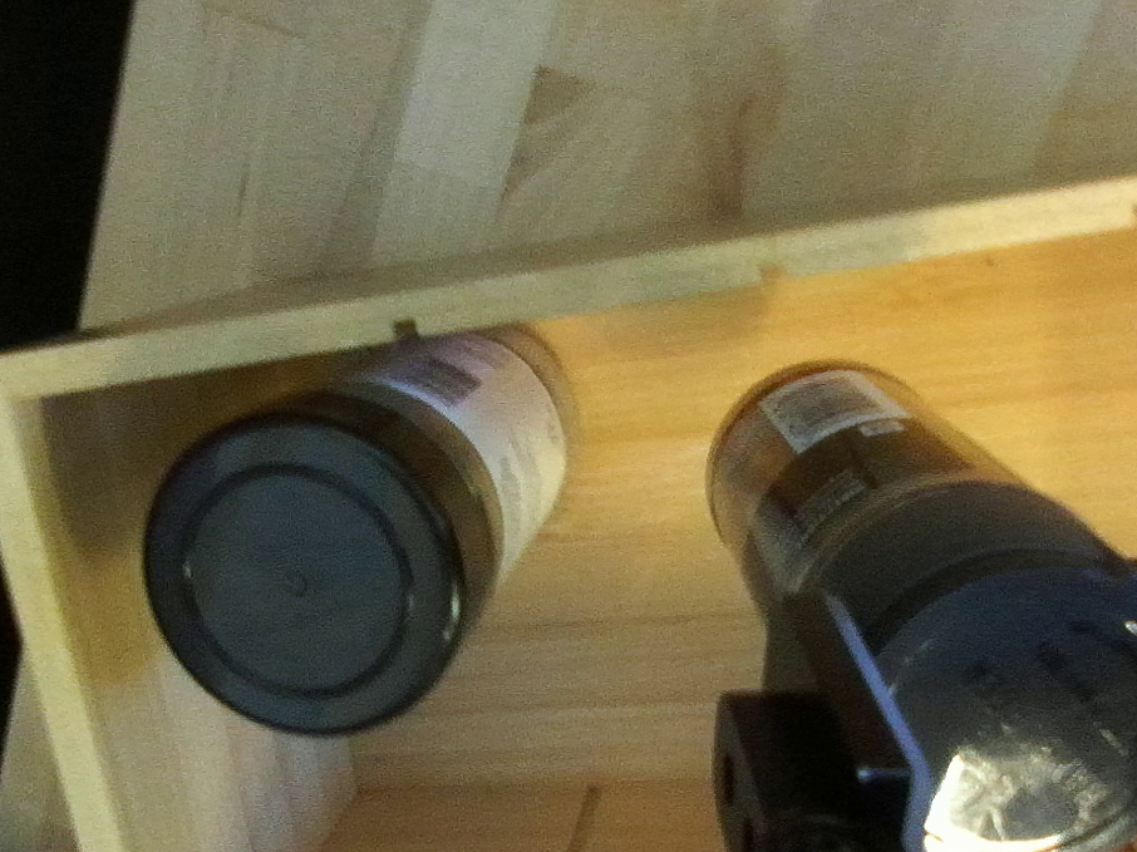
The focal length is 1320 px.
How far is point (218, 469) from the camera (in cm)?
20.9
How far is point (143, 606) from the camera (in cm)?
26.0
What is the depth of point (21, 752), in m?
0.402
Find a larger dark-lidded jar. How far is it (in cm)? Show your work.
Pixel: (352, 511)
Edges: (309, 392), (440, 673)
Size in pixels = √((440 - 309)² + (673 - 392)²) = 310 px
Real size ≈ 5.0 cm
Depth = focal length · real size / size in pixels = 1320 · 5.0 / 310 = 21.3 cm
